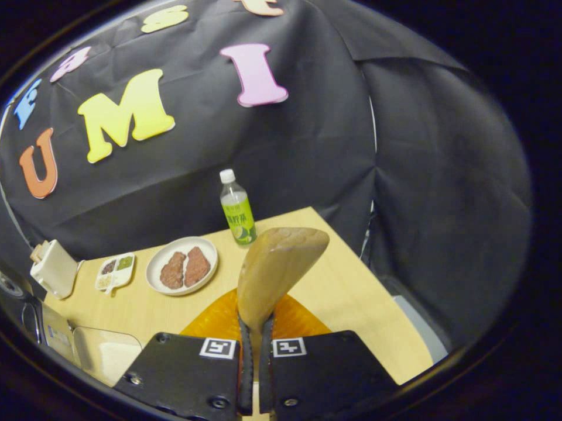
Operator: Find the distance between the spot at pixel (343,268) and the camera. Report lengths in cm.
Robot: 36.3
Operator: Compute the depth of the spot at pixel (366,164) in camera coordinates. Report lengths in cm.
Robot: 73.3
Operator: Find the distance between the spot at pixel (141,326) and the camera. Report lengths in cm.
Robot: 24.1
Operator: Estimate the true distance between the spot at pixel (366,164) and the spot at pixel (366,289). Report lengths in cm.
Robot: 61.7
